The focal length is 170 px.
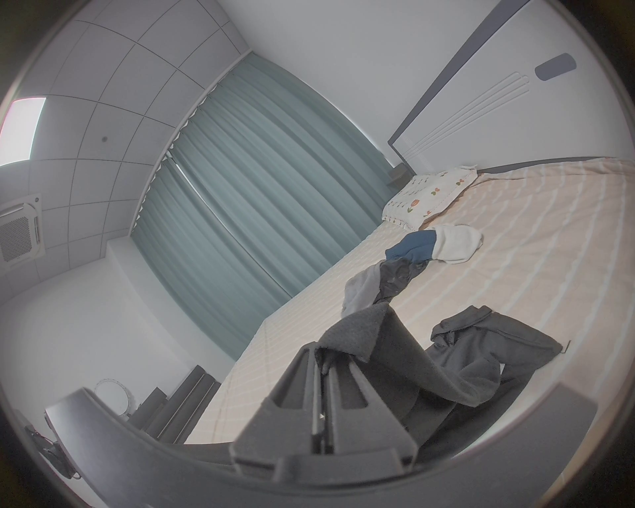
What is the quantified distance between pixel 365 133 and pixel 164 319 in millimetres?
3374

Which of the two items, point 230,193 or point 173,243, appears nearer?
point 230,193

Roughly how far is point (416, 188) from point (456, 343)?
990 mm

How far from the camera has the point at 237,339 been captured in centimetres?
217.3

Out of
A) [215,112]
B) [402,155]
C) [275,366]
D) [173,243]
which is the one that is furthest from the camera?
[173,243]

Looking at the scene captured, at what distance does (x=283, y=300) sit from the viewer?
74.85 inches

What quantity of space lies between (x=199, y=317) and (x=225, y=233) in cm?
144.0

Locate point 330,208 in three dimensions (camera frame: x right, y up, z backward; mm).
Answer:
(127, 443, -1606)

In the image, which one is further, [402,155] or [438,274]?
[402,155]

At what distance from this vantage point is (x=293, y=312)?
1183 mm

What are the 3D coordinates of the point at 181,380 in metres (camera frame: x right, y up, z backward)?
(-1.932, -1.789, -1.676)

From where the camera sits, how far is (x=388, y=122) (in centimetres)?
92.3

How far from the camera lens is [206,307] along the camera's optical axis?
208.1 centimetres

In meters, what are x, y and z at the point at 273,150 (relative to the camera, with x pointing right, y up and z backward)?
(-0.433, 1.029, -1.512)

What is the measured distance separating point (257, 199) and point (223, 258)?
32.08 inches

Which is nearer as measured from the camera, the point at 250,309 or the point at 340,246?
the point at 340,246

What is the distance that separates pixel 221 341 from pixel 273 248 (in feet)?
5.79

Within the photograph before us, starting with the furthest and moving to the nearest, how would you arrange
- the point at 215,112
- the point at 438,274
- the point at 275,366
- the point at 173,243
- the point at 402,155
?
the point at 173,243
the point at 215,112
the point at 402,155
the point at 275,366
the point at 438,274

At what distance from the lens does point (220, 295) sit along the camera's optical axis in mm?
2001

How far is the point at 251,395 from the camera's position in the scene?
1.937 ft

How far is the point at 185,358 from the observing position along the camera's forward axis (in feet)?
6.03

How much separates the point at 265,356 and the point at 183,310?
223.3cm

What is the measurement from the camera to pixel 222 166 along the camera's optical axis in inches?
62.61
